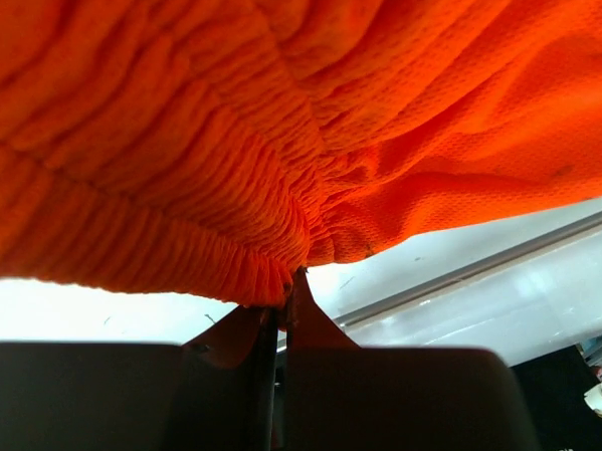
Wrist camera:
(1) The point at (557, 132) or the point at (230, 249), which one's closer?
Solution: point at (230, 249)
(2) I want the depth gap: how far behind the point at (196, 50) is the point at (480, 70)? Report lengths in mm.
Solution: 42
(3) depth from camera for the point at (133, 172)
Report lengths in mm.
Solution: 73
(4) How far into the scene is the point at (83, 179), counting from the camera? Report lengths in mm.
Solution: 68
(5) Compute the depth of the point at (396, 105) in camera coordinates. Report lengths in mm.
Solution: 107
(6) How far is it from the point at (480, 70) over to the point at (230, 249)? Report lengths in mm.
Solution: 87
